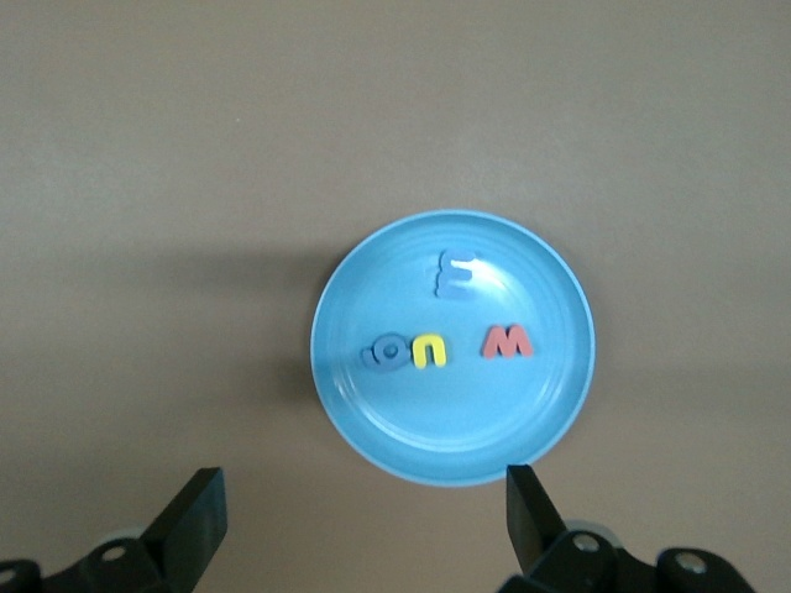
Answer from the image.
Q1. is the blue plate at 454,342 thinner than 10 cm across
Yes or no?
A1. no

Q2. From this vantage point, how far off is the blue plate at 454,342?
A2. 13.8 in

